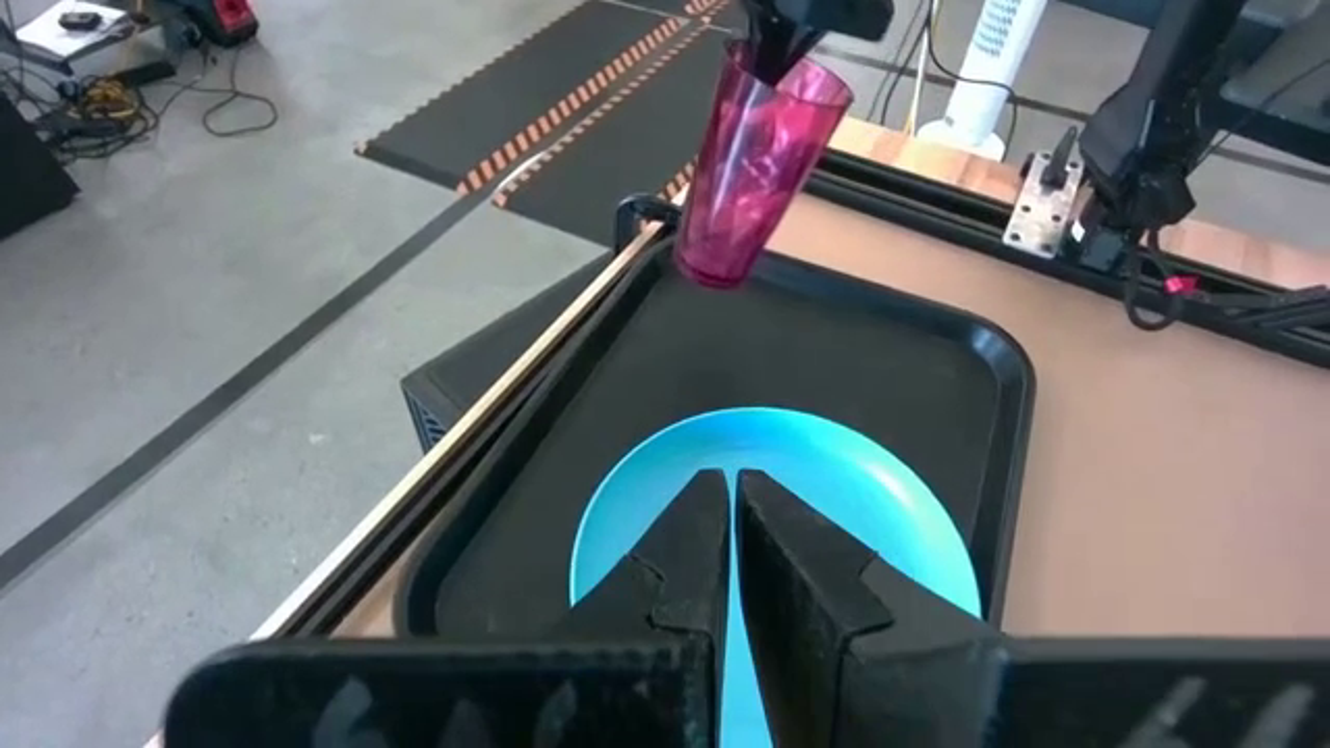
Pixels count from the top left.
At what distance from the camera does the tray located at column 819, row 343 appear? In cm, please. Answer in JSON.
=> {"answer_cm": 59.7}
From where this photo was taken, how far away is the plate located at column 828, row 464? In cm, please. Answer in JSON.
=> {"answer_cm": 49.4}
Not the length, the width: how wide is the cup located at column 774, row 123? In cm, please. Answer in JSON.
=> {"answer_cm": 7.3}
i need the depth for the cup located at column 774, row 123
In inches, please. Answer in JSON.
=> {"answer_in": 16.6}
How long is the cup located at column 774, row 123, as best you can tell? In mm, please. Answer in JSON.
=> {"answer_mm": 151}
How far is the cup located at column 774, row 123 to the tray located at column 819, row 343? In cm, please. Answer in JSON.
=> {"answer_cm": 22.8}
